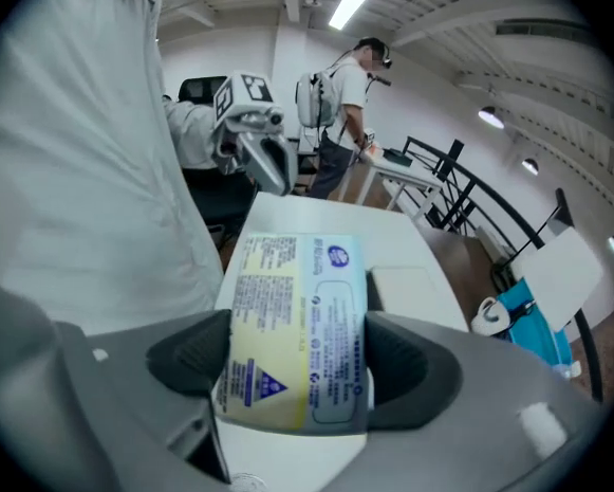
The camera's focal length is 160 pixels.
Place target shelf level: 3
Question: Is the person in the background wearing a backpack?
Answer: Yes, a light-coloured one.

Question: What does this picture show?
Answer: It shows a gripper holding a printed package above a white table, with a person wearing a backpack standing in the background.

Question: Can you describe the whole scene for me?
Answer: A gripper holds a pale yellow and white package with printed text over a white table in a large indoor room. Another gripper with black-and-white square markers is on the far side of the table. Farther back, a person in a cap and a white shirt, wearing a backpack, stands at another white table near a black railing.

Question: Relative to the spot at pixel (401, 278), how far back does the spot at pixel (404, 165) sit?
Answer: 90.1 cm

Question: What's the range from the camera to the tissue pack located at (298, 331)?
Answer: 7.9 cm

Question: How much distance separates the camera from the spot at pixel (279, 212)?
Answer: 47.3 cm

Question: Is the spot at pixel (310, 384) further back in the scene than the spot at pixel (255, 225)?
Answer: no

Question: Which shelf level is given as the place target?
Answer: The place target is shelf level 3.

